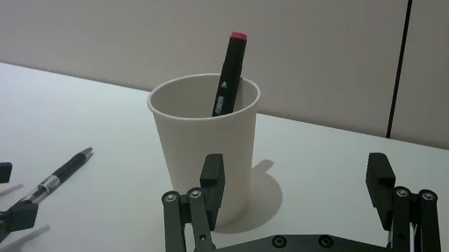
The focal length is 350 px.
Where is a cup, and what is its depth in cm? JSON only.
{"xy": [181, 103], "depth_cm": 30.4}
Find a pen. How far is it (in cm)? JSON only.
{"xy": [230, 76], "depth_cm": 29.4}
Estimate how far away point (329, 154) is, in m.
0.397
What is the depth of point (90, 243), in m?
0.275
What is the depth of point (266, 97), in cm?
48.3
